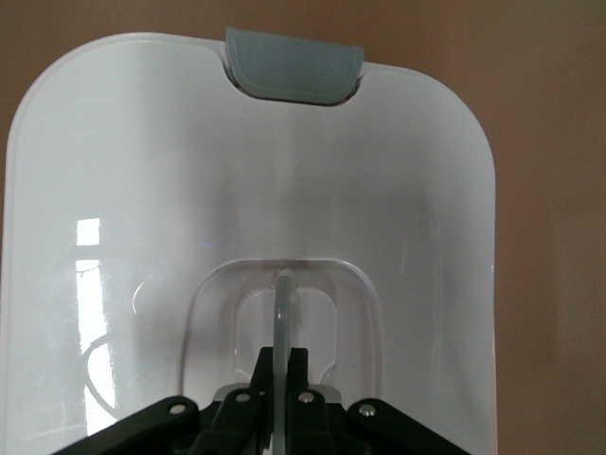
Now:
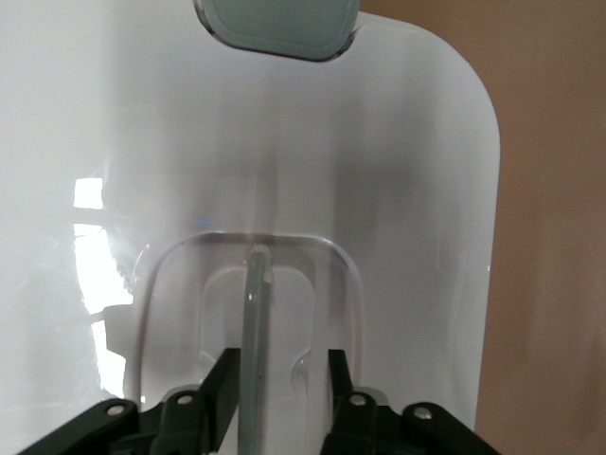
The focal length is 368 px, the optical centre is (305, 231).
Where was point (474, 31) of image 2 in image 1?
[470, 57]
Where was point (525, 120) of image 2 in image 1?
[527, 132]
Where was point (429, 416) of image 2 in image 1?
on the gripper
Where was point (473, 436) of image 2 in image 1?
on the gripper
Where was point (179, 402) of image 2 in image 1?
on the gripper
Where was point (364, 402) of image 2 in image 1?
on the gripper
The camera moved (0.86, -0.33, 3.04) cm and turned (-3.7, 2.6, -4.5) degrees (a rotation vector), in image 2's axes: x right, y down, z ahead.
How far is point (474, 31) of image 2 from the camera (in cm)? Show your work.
Match in image 1: (470, 57)
Lens distortion: small
With the camera's turn undone = (470, 57) rotated by (3.7, -2.6, 4.5) degrees = (469, 44)
Disparity in y = 44 − 31 = 13 px
Pixels from centre = 44 − 231 = -187 px
Depth = (focal length × move down − pixels from centre × move ahead) ÷ disparity = (368 × (-0.33) − (-187) × 3.04) ÷ 13 = (-121.44 − (-568.48)) ÷ 13 = 447.04 ÷ 13 = 34.4 cm
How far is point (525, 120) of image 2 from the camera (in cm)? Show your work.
Match in image 1: (527, 132)
Lens distortion: small
With the camera's turn undone = (527, 132) rotated by (3.7, -2.6, 4.5) degrees = (516, 126)
Disparity in x = 516 − 525 = -9 px, too small to triangulate
Estimated depth ≈ 37.3 cm
